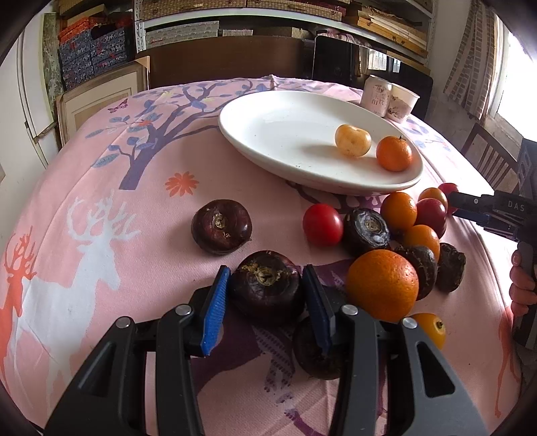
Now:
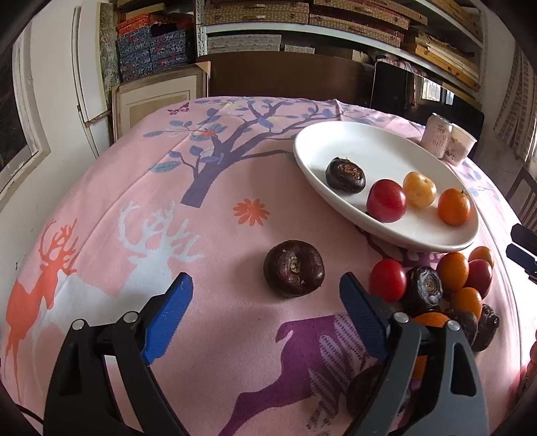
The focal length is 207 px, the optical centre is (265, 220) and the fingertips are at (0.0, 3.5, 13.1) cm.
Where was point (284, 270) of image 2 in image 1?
[208, 228]
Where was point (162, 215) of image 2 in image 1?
[103, 203]
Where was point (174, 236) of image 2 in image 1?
[114, 219]
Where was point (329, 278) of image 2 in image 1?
[259, 232]
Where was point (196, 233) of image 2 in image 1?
[132, 212]
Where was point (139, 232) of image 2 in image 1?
[84, 223]
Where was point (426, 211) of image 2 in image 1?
[363, 159]
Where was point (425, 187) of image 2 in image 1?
[358, 135]
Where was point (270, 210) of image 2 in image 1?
[199, 179]
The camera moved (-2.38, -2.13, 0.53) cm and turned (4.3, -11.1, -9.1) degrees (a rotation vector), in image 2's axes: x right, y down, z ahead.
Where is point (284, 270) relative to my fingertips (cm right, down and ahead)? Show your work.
Match in image 1: (208, 228)
Lens distortion: small
With the camera's turn undone = (208, 228) rotated by (-4.3, 11.1, 9.1) degrees = (247, 237)
Disparity in x = 247 - 284 = -37 px
Pixels from centre = 247 - 265 = -18 px
Depth = (focal length * move right - pixels from centre * move ahead) / disparity = (207 * (-2.38) - (-18) * 0.53) / (-37) = (-492.66 - (-9.54)) / (-37) = -483.12 / (-37) = 13.1 cm
Right of the camera = (x - centre x) * depth / focal length = (284 - 265) * 13.1 / 207 = 1.2 cm
Down from the camera = (y - centre y) * depth / focal length = (270 - 220) * 13.1 / 207 = 3.2 cm
Offset = (right, down, depth) - fingertips = (1.2, 3.2, 13.1) - (0.0, 3.5, 13.1) = (1.2, -0.3, 0.0) cm
Is that point where the fingertips would close? yes
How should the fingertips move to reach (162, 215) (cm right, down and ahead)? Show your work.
Match in image 1: (103, 203)
Lens distortion: too large to triangulate
Depth: about 18.1 cm
Right of the camera: about -9.9 cm
Down from the camera: about -0.5 cm
Offset = (right, down, depth) - fingertips = (-9.9, -0.5, 18.1) - (0.0, 3.5, 13.1) = (-9.9, -4.0, 5.0) cm
Is that point where the fingertips would close? no
